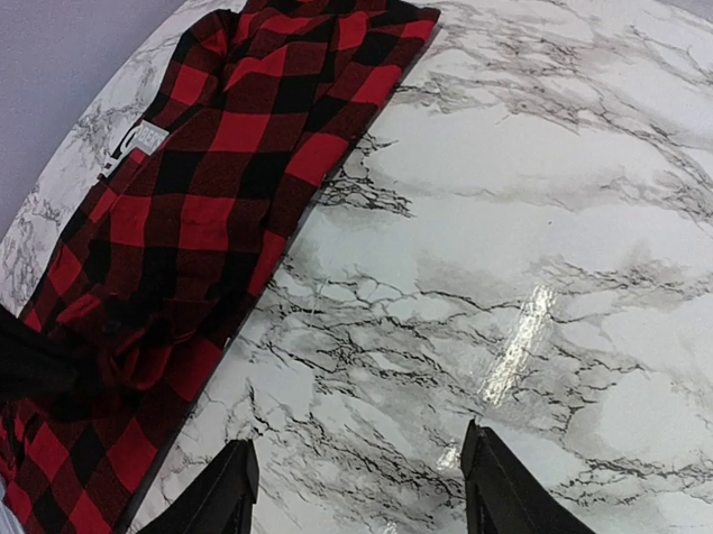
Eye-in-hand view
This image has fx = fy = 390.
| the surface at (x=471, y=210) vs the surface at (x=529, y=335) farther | the surface at (x=471, y=210) |
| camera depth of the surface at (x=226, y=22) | 34.6 centimeters |
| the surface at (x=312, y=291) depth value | 21.9 centimeters |
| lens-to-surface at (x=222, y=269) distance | 22.7 centimeters |
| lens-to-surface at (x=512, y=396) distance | 16.6 centimeters |
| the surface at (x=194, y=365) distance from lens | 21.3 centimeters |
